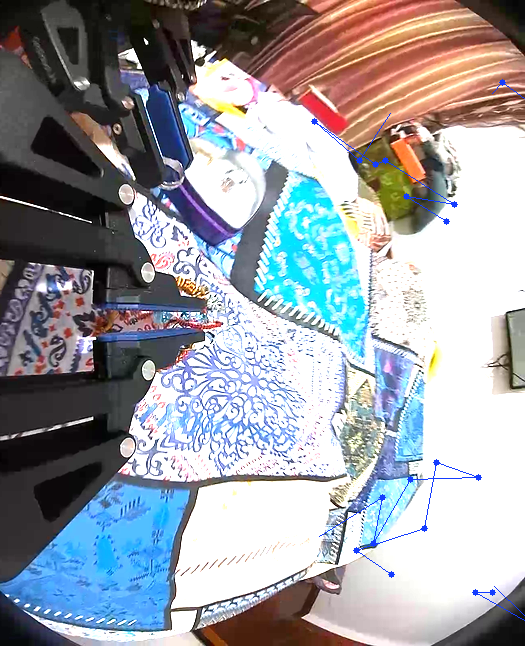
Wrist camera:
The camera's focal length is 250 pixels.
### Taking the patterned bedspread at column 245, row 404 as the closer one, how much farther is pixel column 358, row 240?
74.0 centimetres

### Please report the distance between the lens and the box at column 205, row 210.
18.2 centimetres

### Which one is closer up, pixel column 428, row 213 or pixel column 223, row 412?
pixel column 223, row 412

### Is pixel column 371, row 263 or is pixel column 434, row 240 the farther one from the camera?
pixel column 434, row 240

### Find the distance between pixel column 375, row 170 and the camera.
125.6 centimetres

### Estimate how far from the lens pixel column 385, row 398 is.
52.0 centimetres

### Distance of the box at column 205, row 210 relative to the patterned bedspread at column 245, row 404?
14.7 centimetres

